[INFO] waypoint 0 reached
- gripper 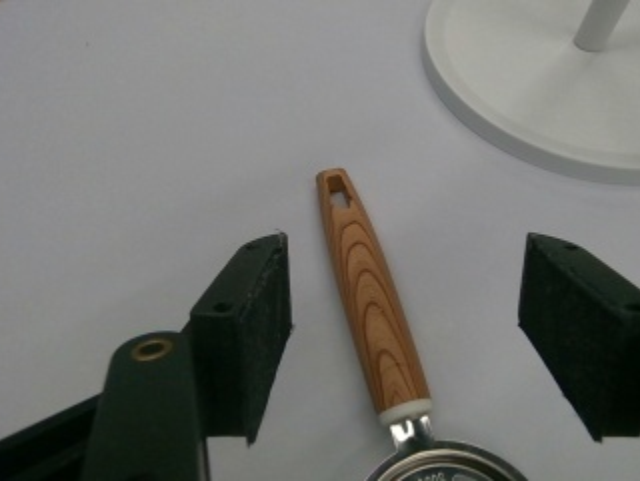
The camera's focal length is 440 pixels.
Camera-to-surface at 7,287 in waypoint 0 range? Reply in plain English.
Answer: Roughly 210 mm from the viewpoint.
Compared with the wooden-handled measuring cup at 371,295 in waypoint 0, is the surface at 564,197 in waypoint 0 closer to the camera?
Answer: no
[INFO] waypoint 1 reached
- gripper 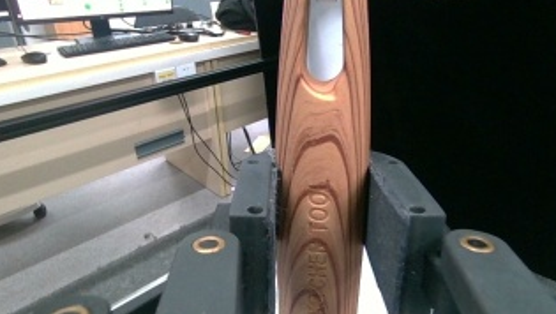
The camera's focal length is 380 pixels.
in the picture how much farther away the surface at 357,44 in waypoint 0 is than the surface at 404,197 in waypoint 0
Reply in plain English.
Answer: About 65 mm.
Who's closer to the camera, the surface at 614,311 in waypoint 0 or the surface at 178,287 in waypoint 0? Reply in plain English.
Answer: The closer one is the surface at 614,311 in waypoint 0.
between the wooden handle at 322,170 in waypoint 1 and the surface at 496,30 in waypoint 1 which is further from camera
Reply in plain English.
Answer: The more distant is the surface at 496,30 in waypoint 1.
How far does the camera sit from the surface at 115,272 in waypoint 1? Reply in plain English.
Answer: I'd say 1468 mm.
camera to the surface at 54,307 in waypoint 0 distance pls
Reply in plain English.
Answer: Its depth is about 203 mm.
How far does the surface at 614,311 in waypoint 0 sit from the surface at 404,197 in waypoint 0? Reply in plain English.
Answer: Estimated: 158 mm.
